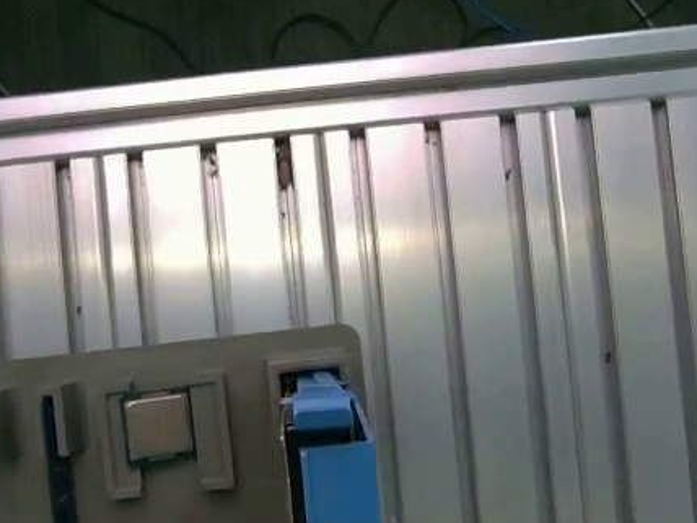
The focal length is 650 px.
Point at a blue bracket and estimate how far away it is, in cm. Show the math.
Position in the image: (339, 473)
Edges: (299, 461), (374, 451)
Span in pixels = √((374 − 299)² + (461 − 451)²) = 76 px
Physical span ≈ 2.1 cm
Depth = focal length × physical span ÷ span in pixels = 650 × 2.1 ÷ 76 = 18.0 cm
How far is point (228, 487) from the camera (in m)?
0.32
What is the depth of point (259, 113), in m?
0.35
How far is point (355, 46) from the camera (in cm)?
118.3
